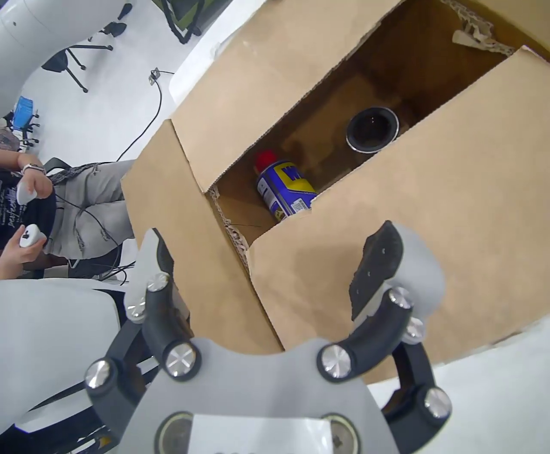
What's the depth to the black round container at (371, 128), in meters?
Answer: 0.217 m
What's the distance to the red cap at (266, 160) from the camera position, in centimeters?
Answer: 28.9 cm
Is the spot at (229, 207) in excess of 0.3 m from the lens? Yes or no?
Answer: no
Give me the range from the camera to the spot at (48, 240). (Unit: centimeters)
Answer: 67.0 cm
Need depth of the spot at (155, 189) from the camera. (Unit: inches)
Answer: 9.0 in
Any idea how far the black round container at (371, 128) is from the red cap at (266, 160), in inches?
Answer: 5.4 in
